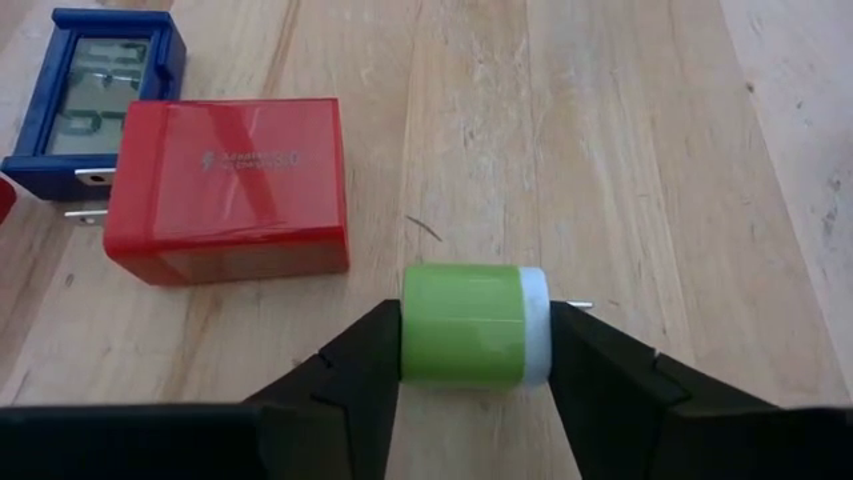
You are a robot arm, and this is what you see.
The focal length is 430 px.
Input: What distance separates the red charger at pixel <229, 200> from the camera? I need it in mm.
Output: 105 millimetres
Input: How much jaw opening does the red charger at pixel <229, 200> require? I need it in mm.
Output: 55 millimetres
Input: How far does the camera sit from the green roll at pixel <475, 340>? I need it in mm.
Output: 99 millimetres
